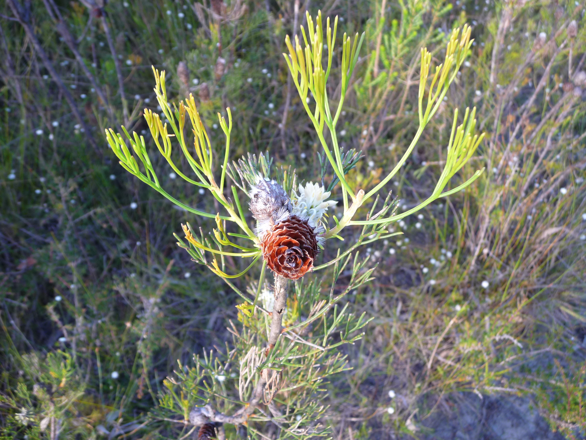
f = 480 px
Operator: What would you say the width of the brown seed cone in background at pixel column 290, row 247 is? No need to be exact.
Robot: 0.02 m
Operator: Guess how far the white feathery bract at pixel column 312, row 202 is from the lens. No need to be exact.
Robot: 0.19 m
